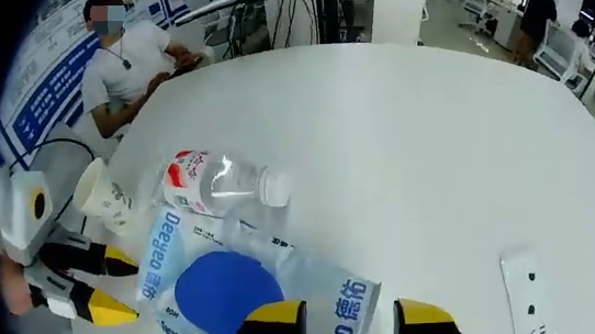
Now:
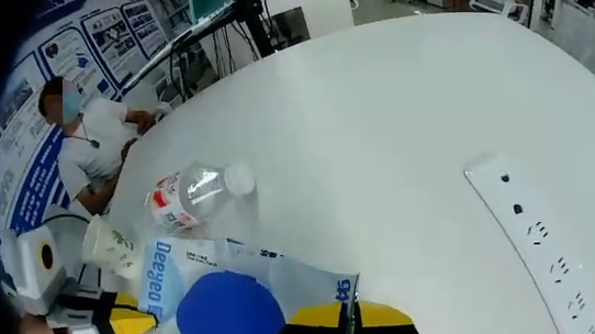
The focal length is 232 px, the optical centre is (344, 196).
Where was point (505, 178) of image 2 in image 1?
[532, 276]
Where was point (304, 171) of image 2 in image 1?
[347, 202]
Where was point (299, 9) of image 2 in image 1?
[370, 2]
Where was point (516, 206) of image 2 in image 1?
[531, 306]
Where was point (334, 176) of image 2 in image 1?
[378, 220]
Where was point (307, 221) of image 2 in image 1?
[337, 261]
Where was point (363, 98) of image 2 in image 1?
[428, 137]
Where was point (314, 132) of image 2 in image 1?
[368, 157]
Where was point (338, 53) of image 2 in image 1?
[410, 71]
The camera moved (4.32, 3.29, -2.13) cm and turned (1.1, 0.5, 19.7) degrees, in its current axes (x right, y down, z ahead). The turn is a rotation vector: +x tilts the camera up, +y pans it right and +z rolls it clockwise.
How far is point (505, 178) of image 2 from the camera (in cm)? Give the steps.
Match in image 1: (532, 276)
Lens distortion: too large to triangulate
Depth by eye ≈ 18.3 cm
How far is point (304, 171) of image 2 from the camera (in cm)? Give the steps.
Match in image 1: (347, 202)
Lens distortion: small
Without the rotation = (347, 202) rotated by (-1.1, -0.5, -19.7) degrees = (348, 205)
Disparity in x = 348 - 304 = 44 px
Pixels from centre = 348 - 344 = 4 px
Depth = (focal length × move right - pixels from centre × move ahead) / disparity = (232 × 4.32 - 4 × (-2.13)) / 44 = (1002.24 - (-8.52)) / 44 = 1010.76 / 44 = 23.0 cm
